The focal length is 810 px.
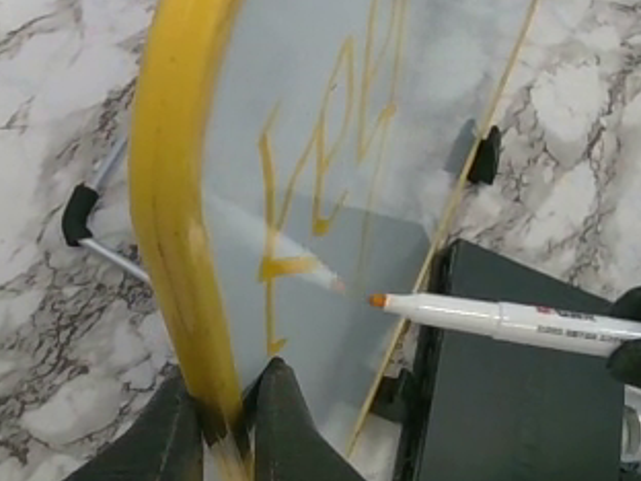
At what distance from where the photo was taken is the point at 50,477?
0.971ft

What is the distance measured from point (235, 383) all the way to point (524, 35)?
416 mm

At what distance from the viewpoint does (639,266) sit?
457 millimetres

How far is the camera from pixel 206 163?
0.085 metres

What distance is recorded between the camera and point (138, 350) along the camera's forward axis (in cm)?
32.8

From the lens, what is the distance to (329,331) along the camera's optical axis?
0.608ft

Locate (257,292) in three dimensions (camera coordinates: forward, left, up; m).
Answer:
(0.120, 0.009, -0.008)

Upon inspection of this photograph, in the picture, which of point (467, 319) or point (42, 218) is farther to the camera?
point (42, 218)

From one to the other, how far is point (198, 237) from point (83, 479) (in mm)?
31

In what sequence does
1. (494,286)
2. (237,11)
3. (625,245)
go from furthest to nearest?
(625,245), (494,286), (237,11)

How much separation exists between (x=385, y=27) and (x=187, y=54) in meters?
0.075

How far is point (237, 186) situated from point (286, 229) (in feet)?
0.088

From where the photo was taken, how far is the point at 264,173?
103mm

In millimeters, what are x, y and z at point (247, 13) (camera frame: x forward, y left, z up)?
(83, 8, 23)

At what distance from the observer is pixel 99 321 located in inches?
12.84

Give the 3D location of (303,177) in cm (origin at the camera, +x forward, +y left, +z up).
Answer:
(12.1, 0.3, 0.9)

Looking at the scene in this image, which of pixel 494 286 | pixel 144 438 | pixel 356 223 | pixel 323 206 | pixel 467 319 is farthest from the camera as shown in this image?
pixel 494 286

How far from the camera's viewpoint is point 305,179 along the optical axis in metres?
0.123

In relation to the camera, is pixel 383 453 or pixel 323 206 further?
pixel 383 453

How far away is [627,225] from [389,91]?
344mm

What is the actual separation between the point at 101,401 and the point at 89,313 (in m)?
0.037

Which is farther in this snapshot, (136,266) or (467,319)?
(136,266)

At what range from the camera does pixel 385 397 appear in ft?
1.158
